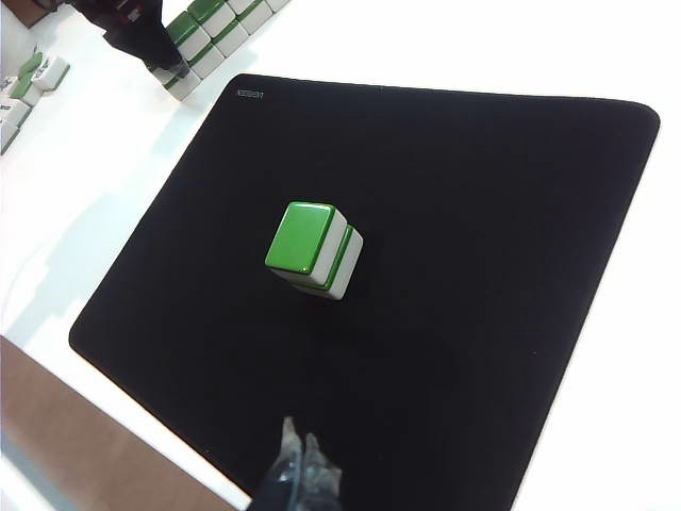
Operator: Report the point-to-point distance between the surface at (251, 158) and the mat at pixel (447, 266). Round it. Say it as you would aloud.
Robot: twenty centimetres
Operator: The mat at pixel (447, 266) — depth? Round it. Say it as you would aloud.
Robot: twenty-eight centimetres
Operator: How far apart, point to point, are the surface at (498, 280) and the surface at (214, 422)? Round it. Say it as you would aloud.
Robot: nineteen centimetres
